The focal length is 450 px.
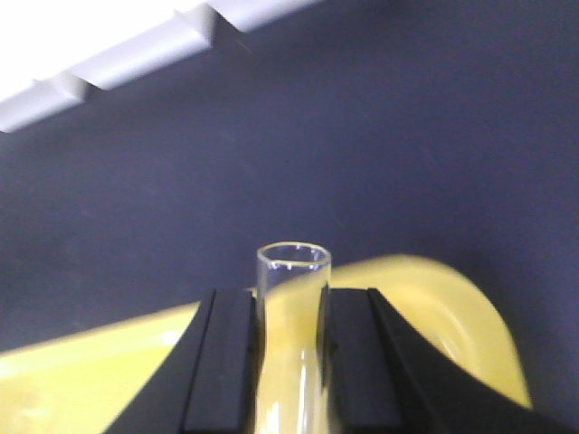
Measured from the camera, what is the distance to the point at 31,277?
36.8 centimetres

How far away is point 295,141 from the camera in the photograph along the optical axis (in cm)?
27.1

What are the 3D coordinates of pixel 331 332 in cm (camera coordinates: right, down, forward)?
(0.9, 2.9, 9.8)

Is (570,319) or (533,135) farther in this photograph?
(533,135)

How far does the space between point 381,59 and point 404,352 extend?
0.21 meters

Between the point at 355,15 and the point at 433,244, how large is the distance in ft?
0.54

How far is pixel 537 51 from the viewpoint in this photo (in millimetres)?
213

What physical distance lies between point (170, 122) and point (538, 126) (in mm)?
255

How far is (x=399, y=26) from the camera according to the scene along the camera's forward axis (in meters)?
0.27

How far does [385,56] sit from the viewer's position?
26.1 cm

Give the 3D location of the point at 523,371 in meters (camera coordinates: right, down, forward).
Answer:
(0.087, 0.063, 0.166)

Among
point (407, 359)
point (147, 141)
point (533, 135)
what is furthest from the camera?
point (147, 141)

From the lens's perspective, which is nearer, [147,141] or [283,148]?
[283,148]

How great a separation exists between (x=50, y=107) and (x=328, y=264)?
0.45 meters

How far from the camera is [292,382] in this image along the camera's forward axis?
3.93 inches

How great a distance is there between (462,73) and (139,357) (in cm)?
22.7

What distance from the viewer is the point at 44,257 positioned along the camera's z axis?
37.0cm

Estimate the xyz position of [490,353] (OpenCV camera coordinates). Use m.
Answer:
(0.067, 0.050, 0.150)

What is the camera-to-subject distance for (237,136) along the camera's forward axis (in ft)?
0.99

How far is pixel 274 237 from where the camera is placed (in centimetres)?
25.1

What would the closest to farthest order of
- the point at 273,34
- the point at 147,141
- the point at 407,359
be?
the point at 407,359, the point at 273,34, the point at 147,141

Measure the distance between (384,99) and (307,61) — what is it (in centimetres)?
7.1

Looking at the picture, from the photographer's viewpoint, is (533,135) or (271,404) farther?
(533,135)
